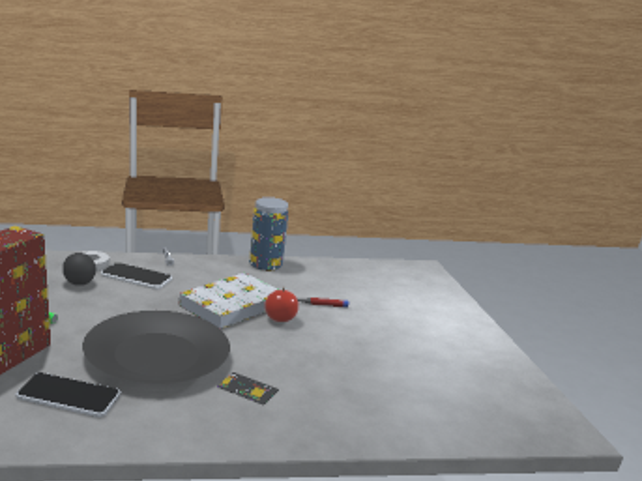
Q1. which is deeper point <261, 390> or the book seen at <227, 300>
A1. the book seen at <227, 300>

Q2. Which one is more in the foreground, the jar seen at <268, 234> or the card seen at <248, 388>?
A2. the card

Q3. How far does point <161, 266> lie from the point of view of this shot?
A3. 1.45 meters

Q4. Hey, which is nearer the camera, point <14, 322> or point <152, 270>?
A4. point <14, 322>

Q5. What's the camera's distance to point <173, 334>?
A5. 1.17 meters

Q6. Find the depth of point <109, 268>.
A6. 1.39 meters

Q7. Say the depth of point <343, 466>.
A7. 0.92 meters

